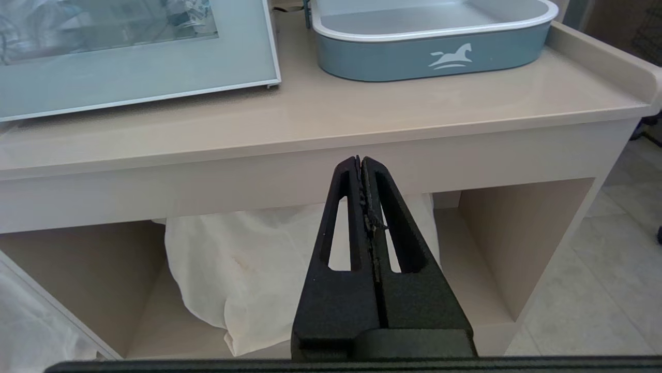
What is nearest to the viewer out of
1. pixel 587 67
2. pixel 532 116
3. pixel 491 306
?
pixel 532 116

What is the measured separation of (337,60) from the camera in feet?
1.481

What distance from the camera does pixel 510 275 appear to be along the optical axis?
0.691 m

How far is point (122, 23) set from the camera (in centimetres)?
36.4

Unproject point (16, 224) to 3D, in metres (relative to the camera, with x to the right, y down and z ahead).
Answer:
(-0.396, 0.047, 0.414)

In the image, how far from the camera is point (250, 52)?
0.404m

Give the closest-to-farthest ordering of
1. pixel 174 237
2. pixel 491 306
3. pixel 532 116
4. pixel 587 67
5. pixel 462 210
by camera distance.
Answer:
1. pixel 532 116
2. pixel 587 67
3. pixel 174 237
4. pixel 491 306
5. pixel 462 210

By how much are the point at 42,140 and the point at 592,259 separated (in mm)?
1560

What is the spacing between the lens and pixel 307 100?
0.421 metres

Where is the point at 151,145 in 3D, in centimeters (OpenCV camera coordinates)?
(-20.1, -4.5, 36.7)

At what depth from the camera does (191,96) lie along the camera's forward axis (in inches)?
17.79

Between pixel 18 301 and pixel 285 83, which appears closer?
pixel 285 83

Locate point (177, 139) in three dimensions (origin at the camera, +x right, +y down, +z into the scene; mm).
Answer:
(-175, -52, 372)

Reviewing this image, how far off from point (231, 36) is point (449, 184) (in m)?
0.316

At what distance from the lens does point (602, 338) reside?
1031 mm

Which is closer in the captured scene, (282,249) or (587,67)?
(587,67)

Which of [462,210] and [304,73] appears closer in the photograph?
[304,73]

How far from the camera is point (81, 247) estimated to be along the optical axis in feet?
1.952

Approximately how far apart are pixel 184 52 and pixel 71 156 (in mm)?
170

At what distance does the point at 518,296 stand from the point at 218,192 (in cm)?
61.3

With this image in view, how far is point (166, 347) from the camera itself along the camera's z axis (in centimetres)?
69.3

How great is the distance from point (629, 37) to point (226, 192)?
1.980 m

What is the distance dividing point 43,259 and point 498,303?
2.765ft
